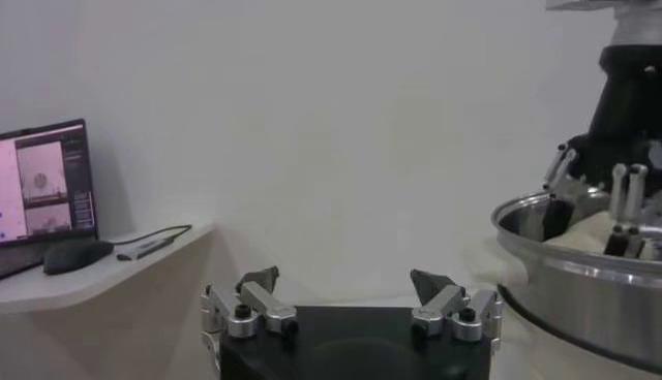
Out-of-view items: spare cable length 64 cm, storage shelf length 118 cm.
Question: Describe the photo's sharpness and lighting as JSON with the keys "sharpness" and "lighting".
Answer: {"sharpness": "slightly soft", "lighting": "dim and even"}

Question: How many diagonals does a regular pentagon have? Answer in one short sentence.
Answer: A regular pentagon has five diagonals.

Question: What is the direct line distance between the spot at (74, 296) and the laptop screen seen at (41, 181)? A rough figure will do.
Answer: Around 46 centimeters.

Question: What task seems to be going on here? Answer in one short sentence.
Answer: A robot arm seems to be reaching into a round metal container on the right with its gripper.

Question: Of the two, the laptop screen seen at (41, 181) and the spot at (104, 351), which is closest to the camera?
Answer: The laptop screen seen at (41, 181), I think.

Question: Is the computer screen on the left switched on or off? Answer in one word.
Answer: On

Question: What is the distance between the camera and the spot at (533, 190)? A rough figure will do.
Answer: Roughly 63 centimeters.

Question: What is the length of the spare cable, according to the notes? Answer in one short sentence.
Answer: The spare cable is 64 cm long.

Question: Distance from camera to the spot at (178, 122): does it exceed 50 centimeters? True or false?
Answer: true

